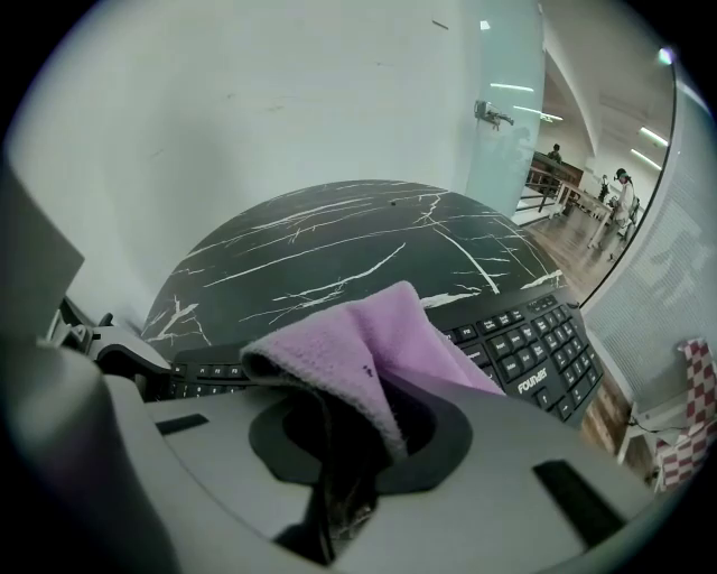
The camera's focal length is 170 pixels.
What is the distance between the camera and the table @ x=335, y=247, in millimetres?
260 mm
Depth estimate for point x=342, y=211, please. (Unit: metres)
0.358 m
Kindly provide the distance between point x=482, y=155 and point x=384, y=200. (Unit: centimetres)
63.1 cm
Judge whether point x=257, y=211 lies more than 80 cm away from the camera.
nope
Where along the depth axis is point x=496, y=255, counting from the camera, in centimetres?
22.7 cm
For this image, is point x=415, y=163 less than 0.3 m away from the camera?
nope
